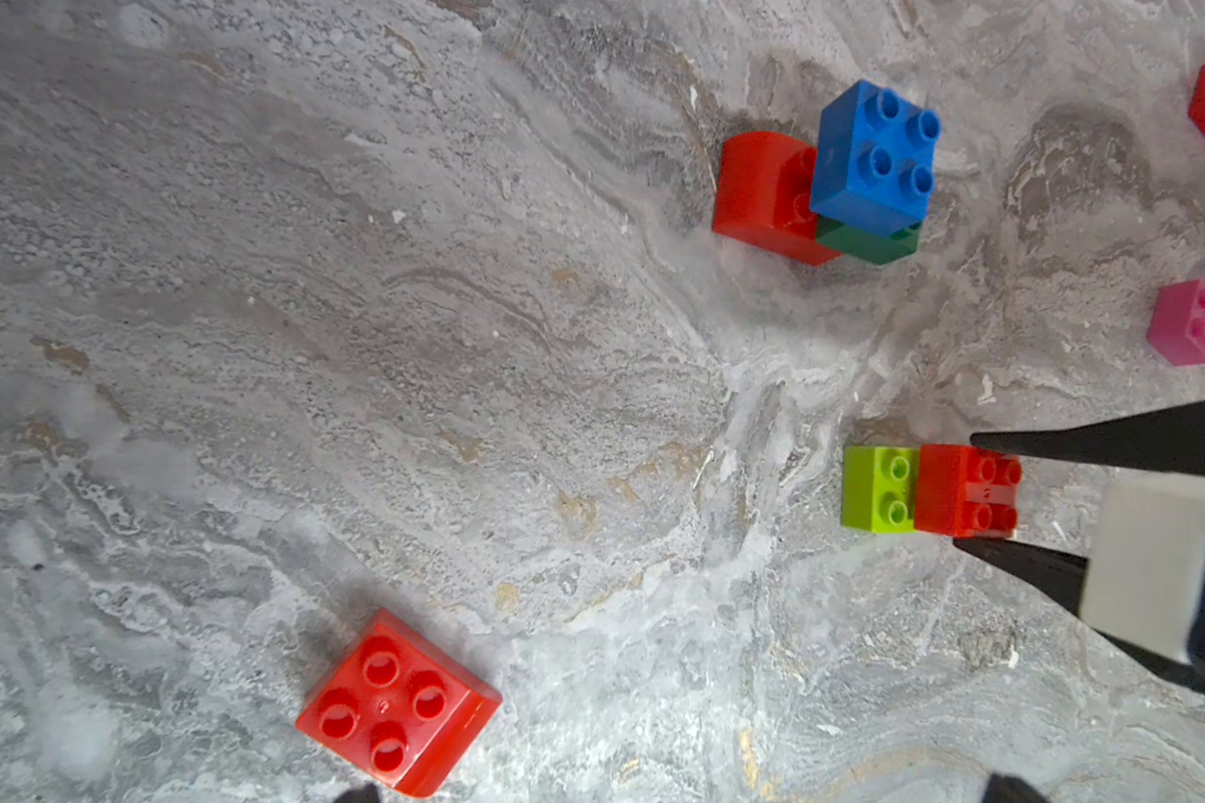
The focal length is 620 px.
Question: From this view, does the blue brick at (878, 136) appear narrower than 1.7 centimeters? (Y/N)
Answer: N

Question: In the image, should the pink brick at (1189, 323) move up or down to reach the blue brick at (878, 136)?
Answer: up

Question: To get the pink brick at (1189, 323) over to the blue brick at (878, 136), would it have to go right or left in the image?
Answer: left

Question: From the camera's point of view, does the blue brick at (878, 136) need to move closer or farther to get to the pink brick at (1189, 323)?
Answer: farther

